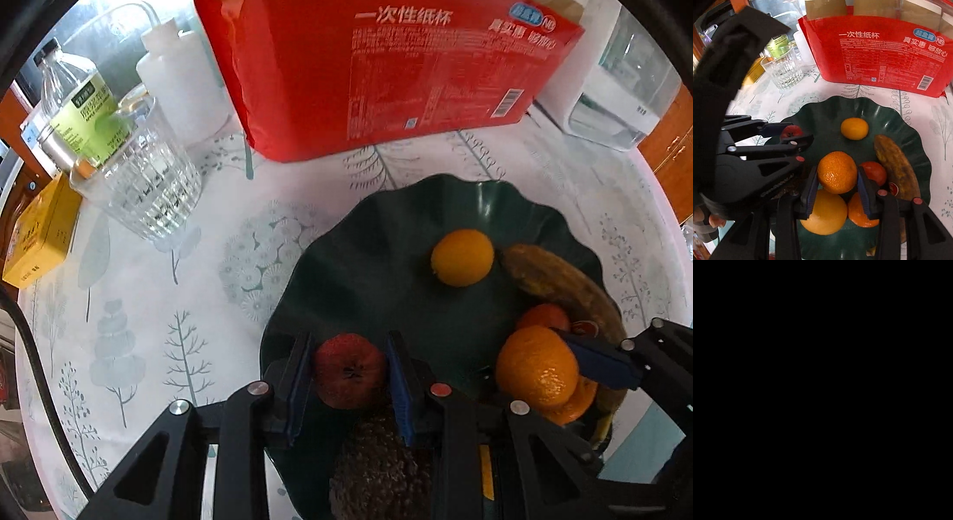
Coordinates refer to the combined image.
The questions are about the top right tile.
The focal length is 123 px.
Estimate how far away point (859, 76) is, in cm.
20.4
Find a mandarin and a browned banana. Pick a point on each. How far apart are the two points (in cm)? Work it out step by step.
Mandarin: at (837, 172), depth ≈ 10.1 cm
Browned banana: at (895, 166), depth ≈ 12.1 cm
Gap in the image plane ≈ 6.3 cm
Depth gap = 12.1 - 10.1 = 2.0 cm
Distance = √(gap in the image plane² + depth gap²) = √(6.3² + 2.0²) = 6.6 cm
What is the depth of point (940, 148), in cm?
15.1
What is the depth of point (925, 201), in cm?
10.5
